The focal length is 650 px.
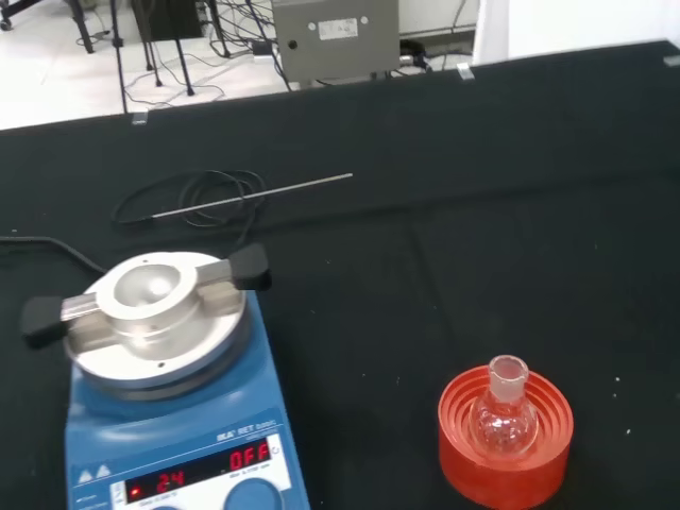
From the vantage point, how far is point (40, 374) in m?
0.61

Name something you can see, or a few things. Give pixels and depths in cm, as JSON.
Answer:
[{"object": "stand", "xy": [509, 468], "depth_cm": 44.0}, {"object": "flask", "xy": [499, 418], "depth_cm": 46.1}]

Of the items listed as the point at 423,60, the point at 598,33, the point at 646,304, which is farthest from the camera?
the point at 423,60

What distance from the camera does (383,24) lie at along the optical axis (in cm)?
239.0

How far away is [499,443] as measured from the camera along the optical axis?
0.46 metres

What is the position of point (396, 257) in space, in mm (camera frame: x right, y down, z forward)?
(57, 2, 689)

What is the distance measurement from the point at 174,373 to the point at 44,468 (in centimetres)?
15.5

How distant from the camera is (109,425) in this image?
0.48m

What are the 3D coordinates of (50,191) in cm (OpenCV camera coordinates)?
(-37.7, -8.3, 84.3)

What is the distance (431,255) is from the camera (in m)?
0.69

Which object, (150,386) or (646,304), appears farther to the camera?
(646,304)

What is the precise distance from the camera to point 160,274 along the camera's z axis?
525mm

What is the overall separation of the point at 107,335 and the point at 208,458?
0.13 meters

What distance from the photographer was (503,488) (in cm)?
44.9

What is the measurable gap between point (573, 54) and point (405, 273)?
56.8cm

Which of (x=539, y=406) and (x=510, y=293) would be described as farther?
(x=510, y=293)

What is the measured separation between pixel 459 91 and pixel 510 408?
0.62 meters

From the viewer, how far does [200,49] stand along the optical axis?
10.022 feet
